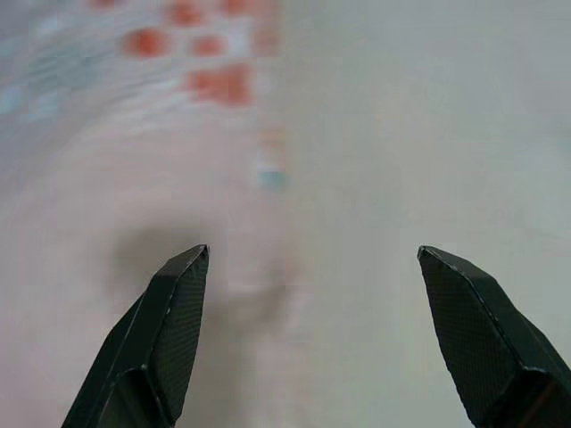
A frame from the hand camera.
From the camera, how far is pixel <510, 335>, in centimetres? Around 7.1 centimetres.
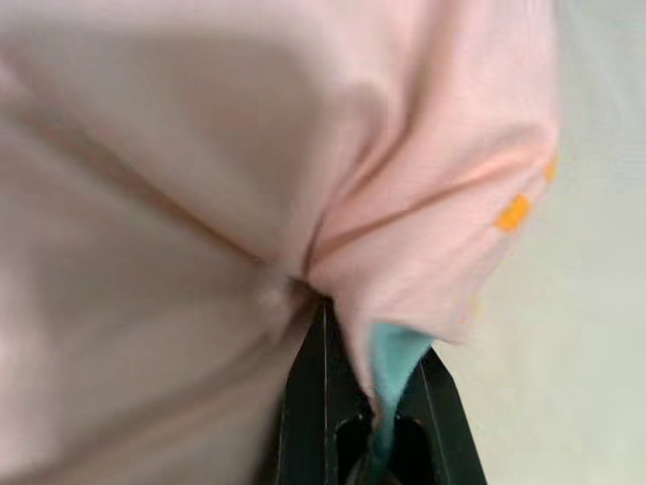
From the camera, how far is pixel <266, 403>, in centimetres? Around 8.1 centimetres.
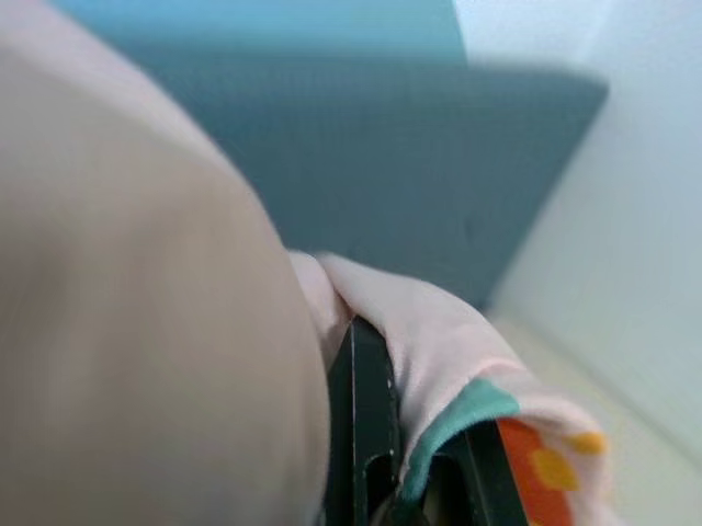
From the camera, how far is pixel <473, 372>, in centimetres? Around 8.0 centimetres.
